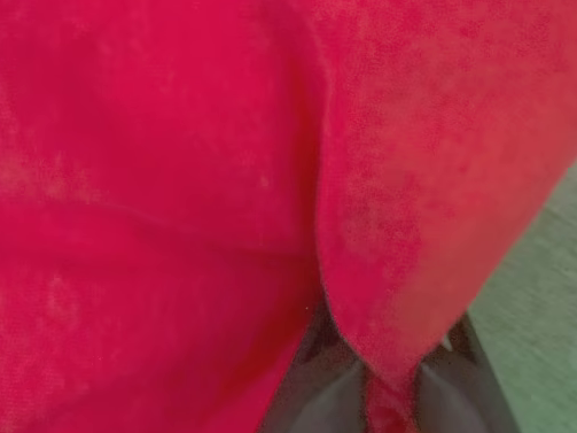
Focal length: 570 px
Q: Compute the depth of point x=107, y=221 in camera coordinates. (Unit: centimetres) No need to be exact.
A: 11
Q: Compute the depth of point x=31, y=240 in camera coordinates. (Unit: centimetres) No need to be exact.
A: 11
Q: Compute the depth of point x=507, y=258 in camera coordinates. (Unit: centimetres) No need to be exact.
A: 9
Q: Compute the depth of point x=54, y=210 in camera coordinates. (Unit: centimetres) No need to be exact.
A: 11
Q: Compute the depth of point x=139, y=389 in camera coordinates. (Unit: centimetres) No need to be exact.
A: 11
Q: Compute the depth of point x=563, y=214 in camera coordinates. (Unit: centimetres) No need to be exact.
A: 9
